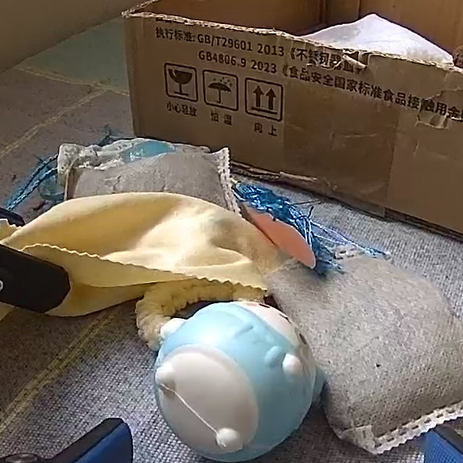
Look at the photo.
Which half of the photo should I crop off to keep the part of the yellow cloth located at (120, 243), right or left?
right
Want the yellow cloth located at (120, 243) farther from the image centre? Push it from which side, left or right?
right
